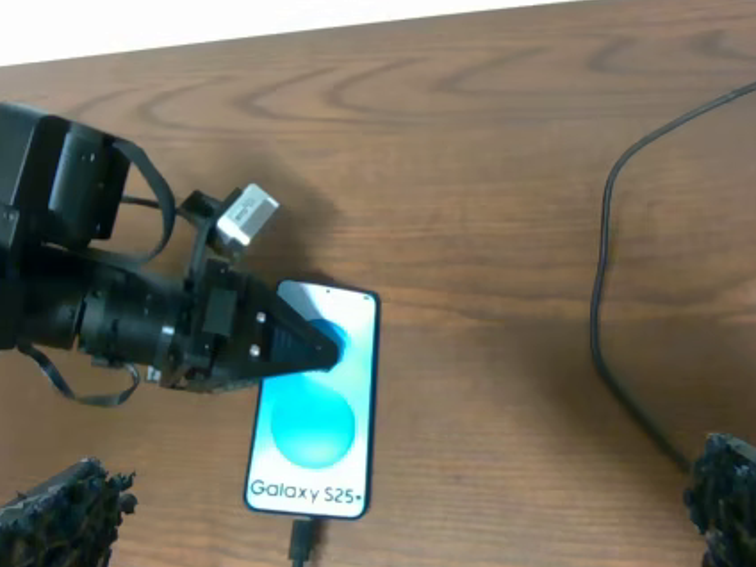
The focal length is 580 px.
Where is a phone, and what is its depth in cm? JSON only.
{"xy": [312, 437], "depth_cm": 37.2}
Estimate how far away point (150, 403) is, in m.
0.42
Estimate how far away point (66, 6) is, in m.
0.60
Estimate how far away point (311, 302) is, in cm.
42.3
